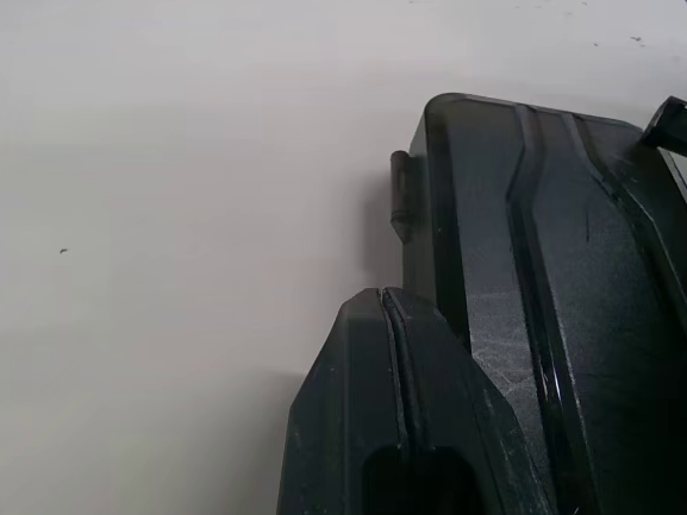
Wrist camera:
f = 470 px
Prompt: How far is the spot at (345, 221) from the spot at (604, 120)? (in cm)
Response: 9.2 cm

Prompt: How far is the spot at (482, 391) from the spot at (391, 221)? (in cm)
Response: 7.1 cm

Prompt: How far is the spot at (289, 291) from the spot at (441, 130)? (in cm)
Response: 6.3 cm

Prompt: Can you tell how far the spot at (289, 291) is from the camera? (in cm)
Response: 12.0 cm

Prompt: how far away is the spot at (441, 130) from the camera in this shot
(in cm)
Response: 13.5 cm

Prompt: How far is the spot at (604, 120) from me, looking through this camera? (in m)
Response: 0.153 m

